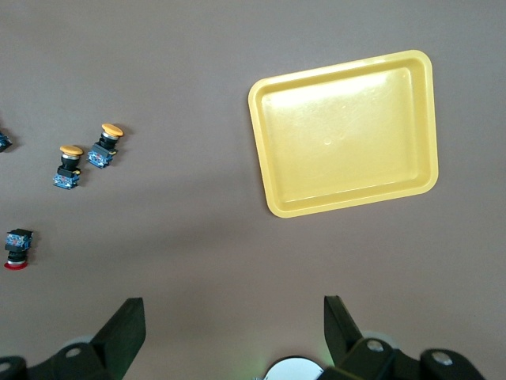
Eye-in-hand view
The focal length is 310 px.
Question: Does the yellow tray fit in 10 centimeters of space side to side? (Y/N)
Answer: N

